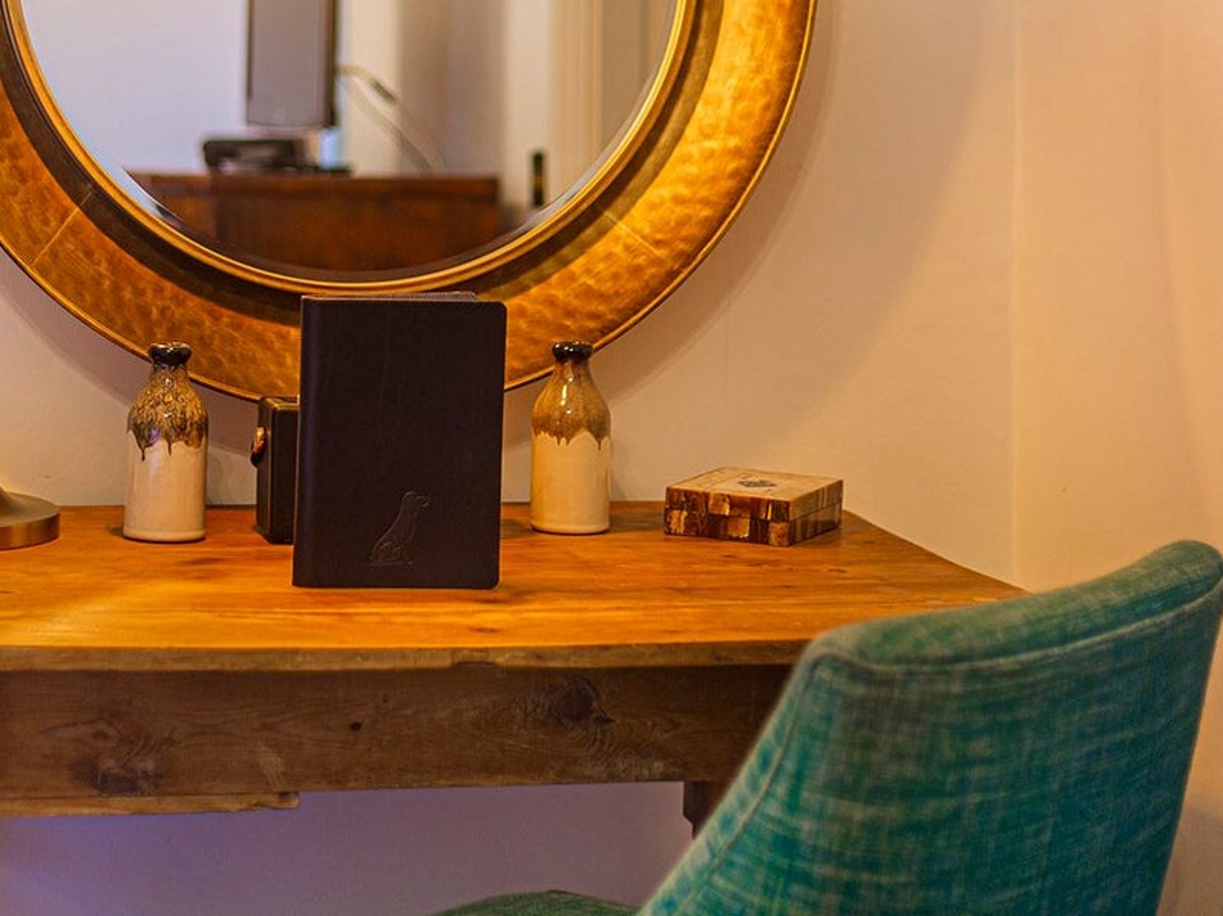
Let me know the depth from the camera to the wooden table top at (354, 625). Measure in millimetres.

1924 mm

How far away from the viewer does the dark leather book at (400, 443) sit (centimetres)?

204.5 cm

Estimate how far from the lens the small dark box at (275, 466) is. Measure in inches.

85.3 in

